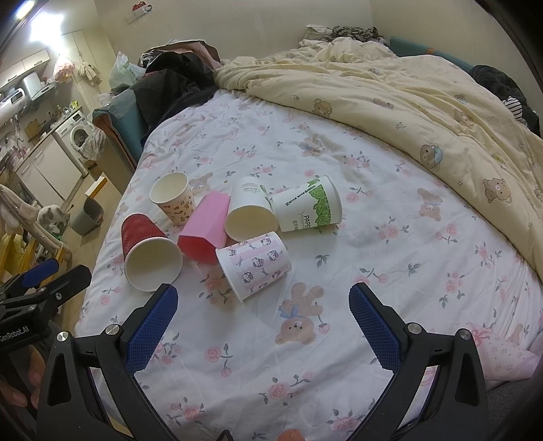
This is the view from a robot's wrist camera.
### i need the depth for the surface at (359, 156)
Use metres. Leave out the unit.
0.350

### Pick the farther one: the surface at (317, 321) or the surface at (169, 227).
surface at (169, 227)

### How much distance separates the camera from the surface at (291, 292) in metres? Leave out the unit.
0.243

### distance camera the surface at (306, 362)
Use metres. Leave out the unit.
0.182

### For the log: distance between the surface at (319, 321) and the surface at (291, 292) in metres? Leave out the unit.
0.050

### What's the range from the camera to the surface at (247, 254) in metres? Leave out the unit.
0.221

